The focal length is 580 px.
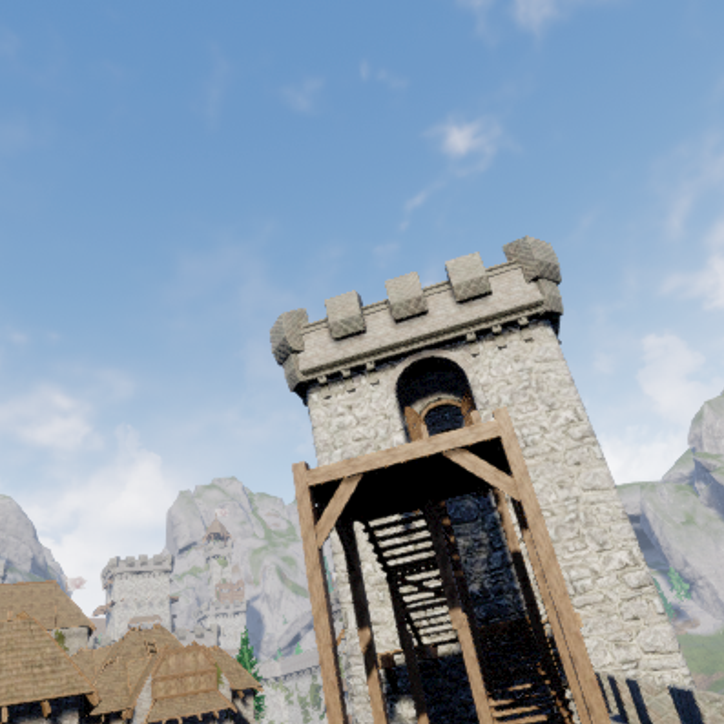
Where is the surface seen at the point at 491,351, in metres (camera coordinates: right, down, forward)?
(4.89, -0.34, 22.33)

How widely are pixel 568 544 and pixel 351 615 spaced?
746cm

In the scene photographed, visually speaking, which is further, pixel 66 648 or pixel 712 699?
pixel 66 648

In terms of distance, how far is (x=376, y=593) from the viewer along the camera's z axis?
1907 cm

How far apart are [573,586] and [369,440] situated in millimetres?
8449

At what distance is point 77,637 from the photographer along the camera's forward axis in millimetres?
56849

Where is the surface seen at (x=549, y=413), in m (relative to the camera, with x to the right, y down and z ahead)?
(6.61, 1.87, 20.69)

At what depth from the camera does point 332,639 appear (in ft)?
31.3

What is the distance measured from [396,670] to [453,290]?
13.7 m

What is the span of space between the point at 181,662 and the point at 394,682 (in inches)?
1115

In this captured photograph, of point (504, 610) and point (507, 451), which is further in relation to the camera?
point (504, 610)

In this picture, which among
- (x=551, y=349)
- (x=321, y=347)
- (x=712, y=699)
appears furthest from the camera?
(x=321, y=347)

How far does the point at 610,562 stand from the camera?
59.2ft

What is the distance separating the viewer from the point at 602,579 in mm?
17892

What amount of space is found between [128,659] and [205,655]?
9905 mm

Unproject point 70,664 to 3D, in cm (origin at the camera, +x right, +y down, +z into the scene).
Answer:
(-1123, 1169, 2148)

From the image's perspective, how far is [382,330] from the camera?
23.3m

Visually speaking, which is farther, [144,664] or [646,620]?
[144,664]

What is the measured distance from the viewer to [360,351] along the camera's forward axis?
23.2 metres

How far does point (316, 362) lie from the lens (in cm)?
2345

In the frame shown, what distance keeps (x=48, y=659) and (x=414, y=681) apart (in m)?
15.9

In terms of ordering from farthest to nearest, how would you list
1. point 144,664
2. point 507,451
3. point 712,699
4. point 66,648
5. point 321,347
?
point 66,648
point 144,664
point 321,347
point 507,451
point 712,699

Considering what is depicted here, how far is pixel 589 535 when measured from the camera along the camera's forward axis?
731 inches
